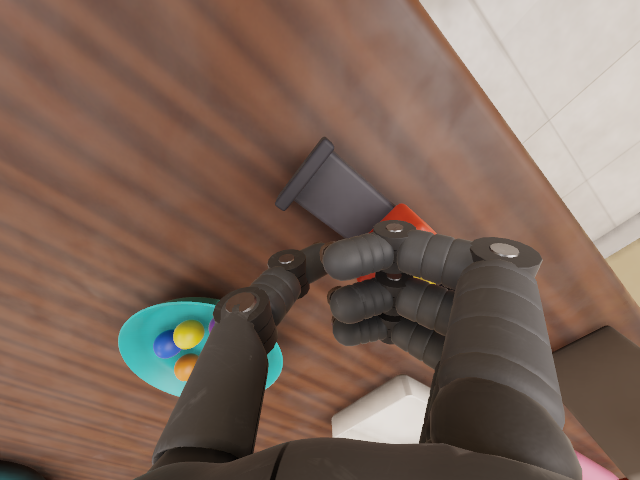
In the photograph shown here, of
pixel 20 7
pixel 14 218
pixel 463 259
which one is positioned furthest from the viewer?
pixel 14 218

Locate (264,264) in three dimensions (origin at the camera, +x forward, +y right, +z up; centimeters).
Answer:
(20.4, -4.9, -2.2)

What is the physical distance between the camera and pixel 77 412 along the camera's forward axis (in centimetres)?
31.5

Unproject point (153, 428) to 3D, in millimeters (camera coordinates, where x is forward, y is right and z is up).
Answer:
(342, -246, -278)

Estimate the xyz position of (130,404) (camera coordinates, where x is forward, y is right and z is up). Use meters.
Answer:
(0.309, -0.252, -0.219)

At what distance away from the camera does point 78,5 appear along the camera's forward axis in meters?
0.121

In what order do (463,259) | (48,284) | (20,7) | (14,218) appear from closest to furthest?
1. (463,259)
2. (20,7)
3. (14,218)
4. (48,284)

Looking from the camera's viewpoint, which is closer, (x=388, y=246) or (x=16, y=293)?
(x=388, y=246)

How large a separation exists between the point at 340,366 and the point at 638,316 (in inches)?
12.94

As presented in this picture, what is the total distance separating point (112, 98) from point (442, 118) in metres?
0.207

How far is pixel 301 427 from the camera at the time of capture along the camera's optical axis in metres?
0.352

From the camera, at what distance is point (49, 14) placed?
12.3 cm

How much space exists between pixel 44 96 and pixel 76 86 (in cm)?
2.2

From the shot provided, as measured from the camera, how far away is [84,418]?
323mm

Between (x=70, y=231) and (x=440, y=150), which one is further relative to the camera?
(x=70, y=231)

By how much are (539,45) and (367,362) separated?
1.213 m

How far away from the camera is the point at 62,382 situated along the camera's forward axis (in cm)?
28.1

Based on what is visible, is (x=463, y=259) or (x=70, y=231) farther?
(x=70, y=231)

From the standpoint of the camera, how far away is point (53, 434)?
343mm

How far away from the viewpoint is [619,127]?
0.946 meters

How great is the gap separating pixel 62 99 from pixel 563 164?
1.522m

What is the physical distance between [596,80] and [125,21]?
56.63 inches

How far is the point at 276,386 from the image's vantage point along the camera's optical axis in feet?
0.974
